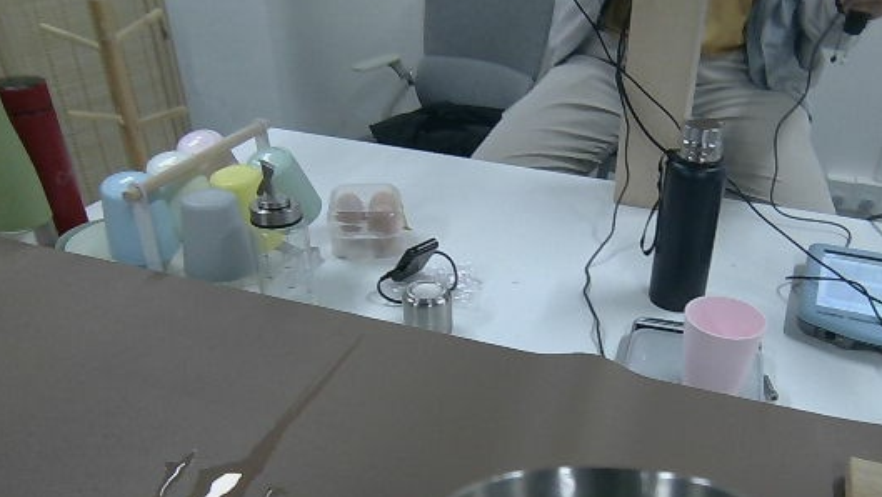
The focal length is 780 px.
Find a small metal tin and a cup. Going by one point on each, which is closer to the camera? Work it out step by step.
Small metal tin: pixel (427, 301), depth ≈ 87.0 cm
Cup: pixel (722, 327), depth ≈ 72.0 cm
Comparison: 72.0 < 87.0
Closer to the camera: cup
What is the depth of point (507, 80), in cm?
232.3
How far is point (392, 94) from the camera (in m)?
2.61
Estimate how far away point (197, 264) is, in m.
0.82
